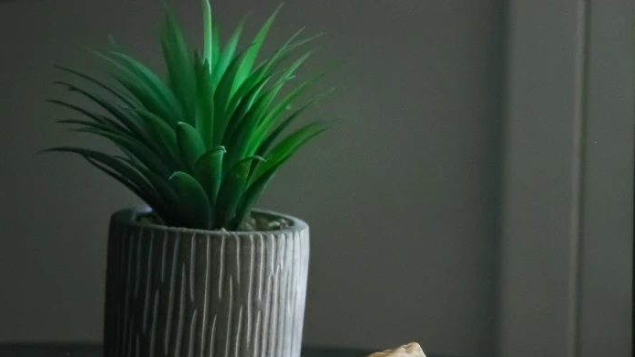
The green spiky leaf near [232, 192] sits 95.6cm from the camera.
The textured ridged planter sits 94.0cm from the camera.
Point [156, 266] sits 94.3cm from the camera.
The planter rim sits 100.2cm from the camera.
